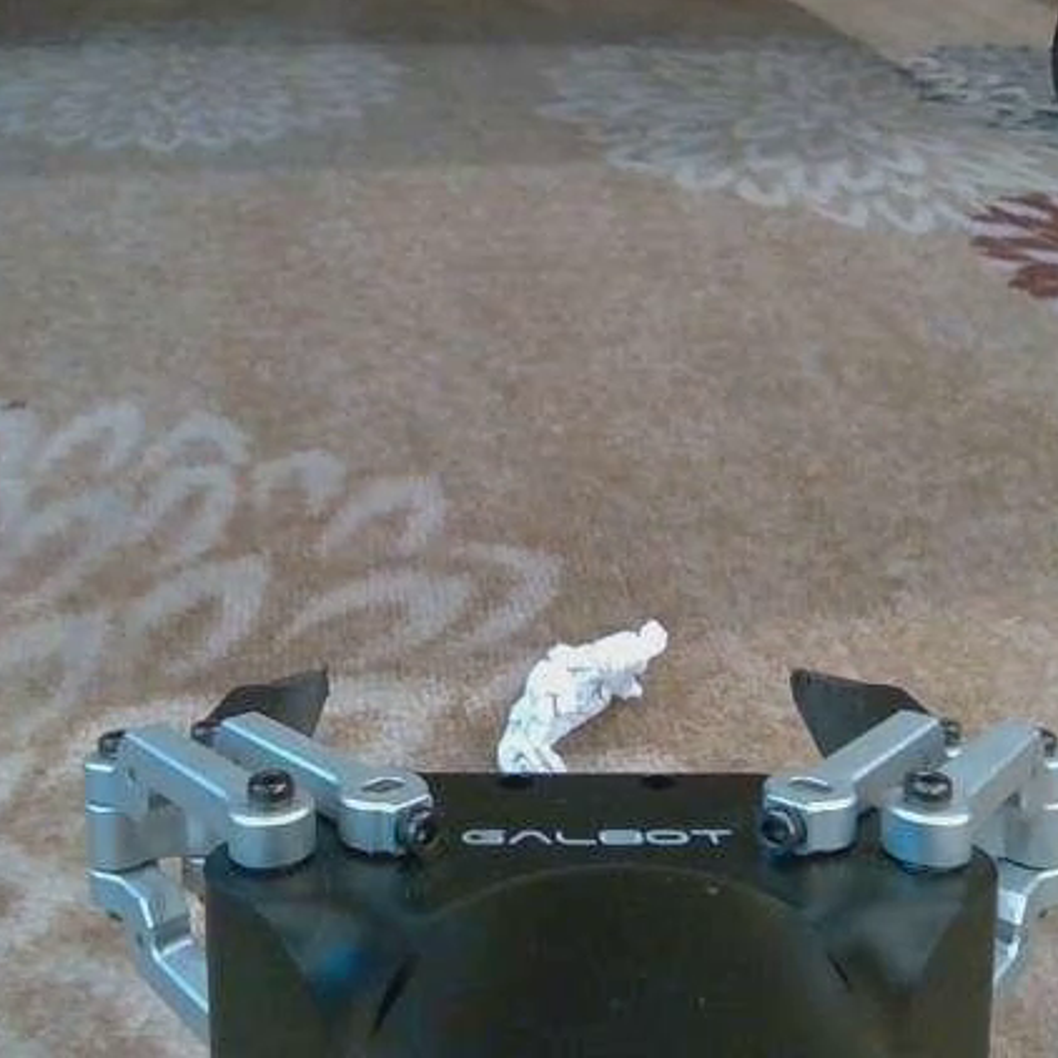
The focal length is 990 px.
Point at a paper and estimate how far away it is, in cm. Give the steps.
Location: (580, 680)
Opposite edges: (542, 658), (597, 713)
Apparent size = √((597 - 542)² + (713 - 658)²) = 78 px
Real size ≈ 2.2 cm
Distance from the camera = focal length × real size / apparent size = 990 × 2.2 / 78 = 27.9 cm
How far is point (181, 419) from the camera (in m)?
0.401
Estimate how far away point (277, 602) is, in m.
0.323
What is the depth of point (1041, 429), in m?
0.429
